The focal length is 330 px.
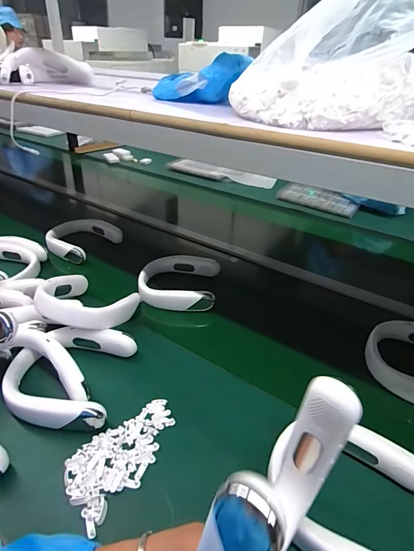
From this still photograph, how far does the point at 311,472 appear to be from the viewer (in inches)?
15.60

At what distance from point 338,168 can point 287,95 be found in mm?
132

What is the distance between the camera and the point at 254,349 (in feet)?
2.303

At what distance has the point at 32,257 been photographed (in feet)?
2.861

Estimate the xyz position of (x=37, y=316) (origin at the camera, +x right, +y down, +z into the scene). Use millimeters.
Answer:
(-361, 80, 708)

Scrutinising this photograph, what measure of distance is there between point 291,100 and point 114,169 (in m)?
1.633

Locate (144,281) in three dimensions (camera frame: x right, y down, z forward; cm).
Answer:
(-16.6, 0.6, 88.3)

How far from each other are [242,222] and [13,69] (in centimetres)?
163.4

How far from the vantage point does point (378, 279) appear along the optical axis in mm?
2011

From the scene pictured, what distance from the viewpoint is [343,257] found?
1.774 m

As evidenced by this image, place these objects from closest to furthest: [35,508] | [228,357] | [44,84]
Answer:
[35,508] → [228,357] → [44,84]

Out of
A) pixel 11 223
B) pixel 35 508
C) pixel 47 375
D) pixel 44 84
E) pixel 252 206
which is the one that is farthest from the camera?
pixel 252 206

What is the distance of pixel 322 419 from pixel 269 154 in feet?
1.045

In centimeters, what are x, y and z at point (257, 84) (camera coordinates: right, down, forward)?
(7.4, -28.3, 46.6)

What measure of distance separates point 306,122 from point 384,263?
1557mm

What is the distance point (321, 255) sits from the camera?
1.851m

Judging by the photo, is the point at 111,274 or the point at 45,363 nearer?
the point at 45,363

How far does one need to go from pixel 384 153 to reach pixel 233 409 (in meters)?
0.475

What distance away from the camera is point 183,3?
7.044 feet

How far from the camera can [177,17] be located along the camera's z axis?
7.326 ft

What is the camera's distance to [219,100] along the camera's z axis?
25.01 inches

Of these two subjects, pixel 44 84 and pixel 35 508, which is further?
pixel 44 84

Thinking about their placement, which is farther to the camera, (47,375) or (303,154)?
(47,375)
